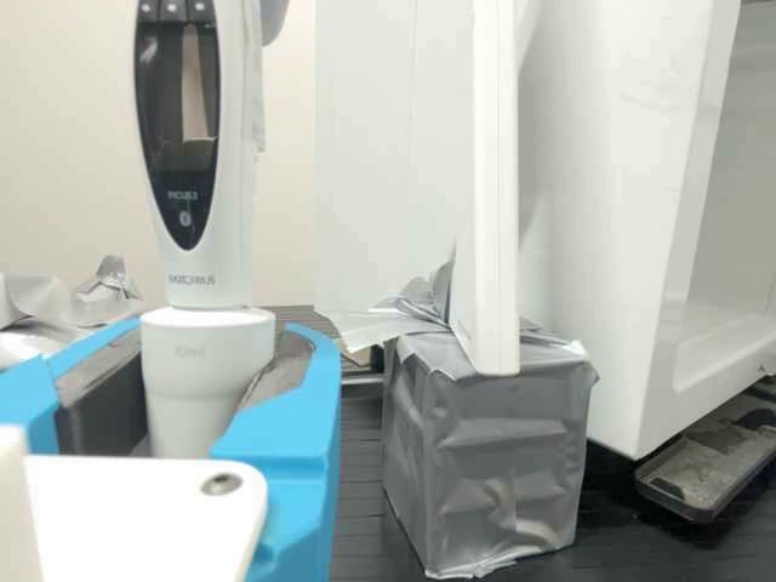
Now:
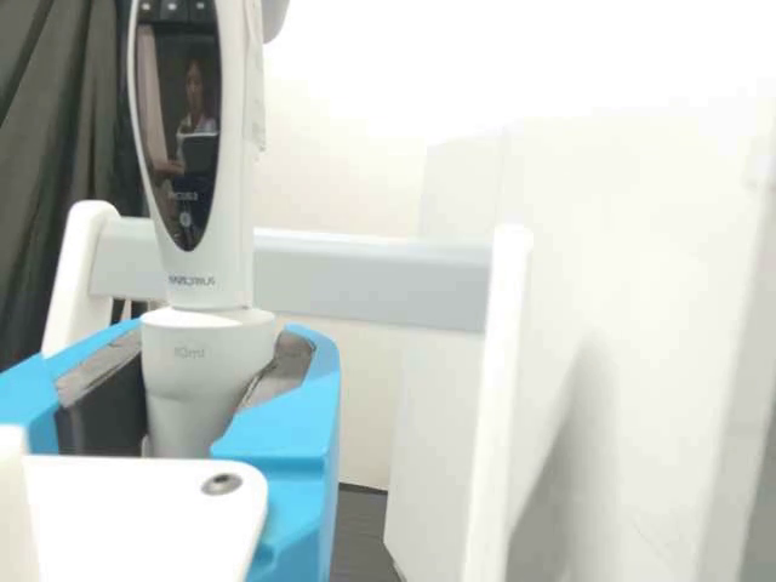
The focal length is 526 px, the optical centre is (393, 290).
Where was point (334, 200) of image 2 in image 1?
hidden
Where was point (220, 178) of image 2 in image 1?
moved
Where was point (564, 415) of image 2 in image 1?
[522, 30]
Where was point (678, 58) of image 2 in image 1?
out of view
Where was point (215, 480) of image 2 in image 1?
on the gripper
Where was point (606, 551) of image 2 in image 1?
[581, 137]
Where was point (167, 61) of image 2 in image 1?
moved
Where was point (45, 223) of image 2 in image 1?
out of view
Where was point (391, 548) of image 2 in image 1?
[320, 316]
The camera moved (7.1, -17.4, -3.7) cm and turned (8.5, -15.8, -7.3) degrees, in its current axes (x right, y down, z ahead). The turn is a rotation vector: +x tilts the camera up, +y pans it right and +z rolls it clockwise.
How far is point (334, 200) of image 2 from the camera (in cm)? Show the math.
In image 1: hidden, so can't triangulate
Estimated depth: about 116.8 cm
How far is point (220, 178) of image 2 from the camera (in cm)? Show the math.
In image 1: it moved, so can't triangulate
Estimated depth: about 10.5 cm
